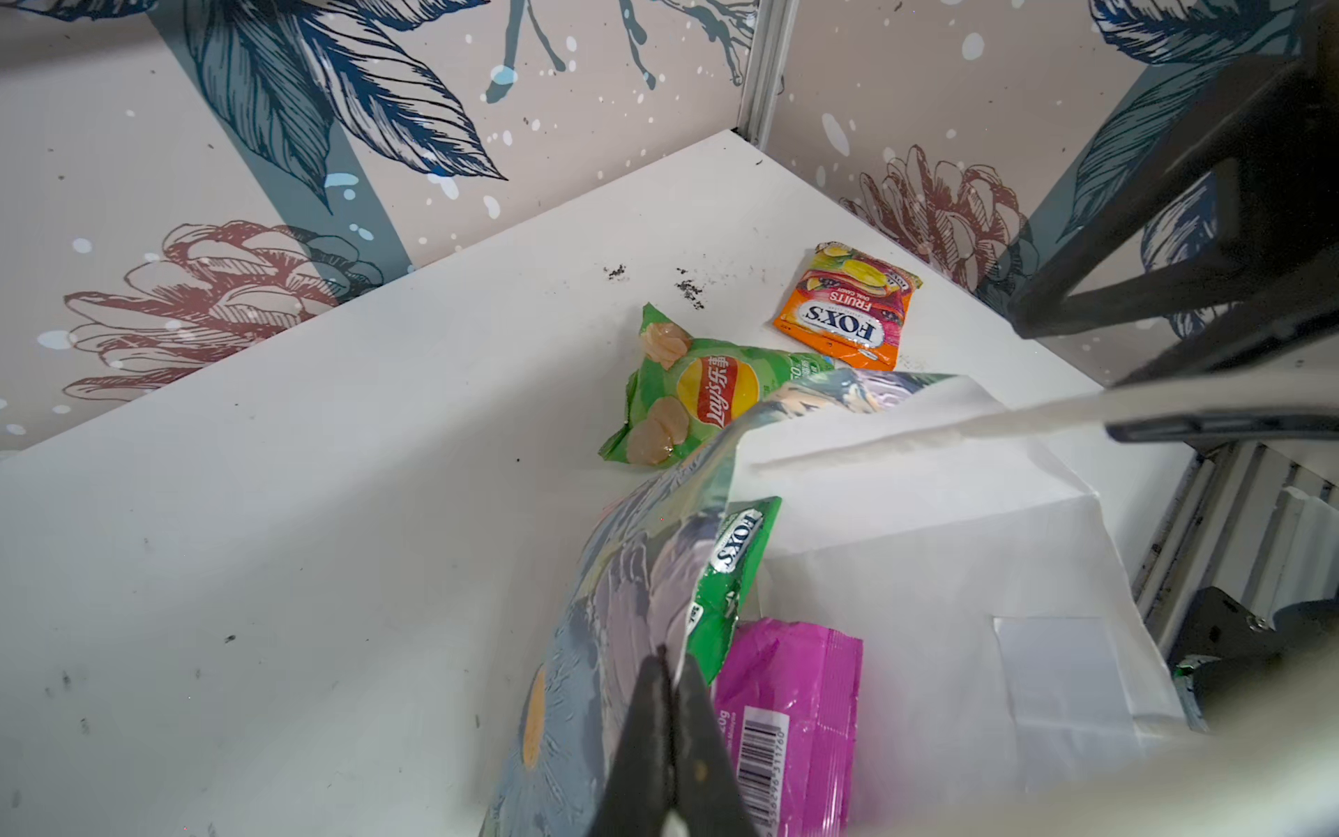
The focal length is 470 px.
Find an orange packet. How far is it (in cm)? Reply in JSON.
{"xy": [844, 315], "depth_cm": 52.2}
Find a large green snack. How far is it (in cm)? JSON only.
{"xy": [699, 381], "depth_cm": 41.7}
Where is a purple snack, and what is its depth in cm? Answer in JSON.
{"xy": [788, 684], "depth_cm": 22.5}
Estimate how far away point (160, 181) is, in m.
0.377
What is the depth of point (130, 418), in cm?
42.4
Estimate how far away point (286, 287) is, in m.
0.481
